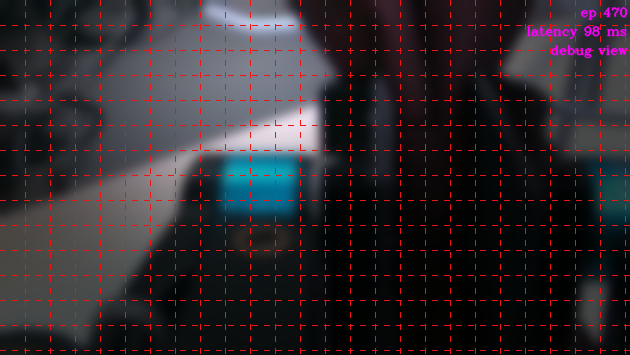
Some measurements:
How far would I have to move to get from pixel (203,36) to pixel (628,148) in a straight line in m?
Around 1.30 m.
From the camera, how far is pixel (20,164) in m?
1.34 m.
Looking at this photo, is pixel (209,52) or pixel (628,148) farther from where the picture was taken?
Pixel (209,52) is further away.
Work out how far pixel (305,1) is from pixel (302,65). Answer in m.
Somewhere around 1.44 m.
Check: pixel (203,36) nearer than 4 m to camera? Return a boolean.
true
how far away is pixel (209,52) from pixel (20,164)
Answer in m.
About 0.46 m.
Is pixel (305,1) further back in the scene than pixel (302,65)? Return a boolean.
false
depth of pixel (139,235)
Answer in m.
Estimated at 0.41 m.
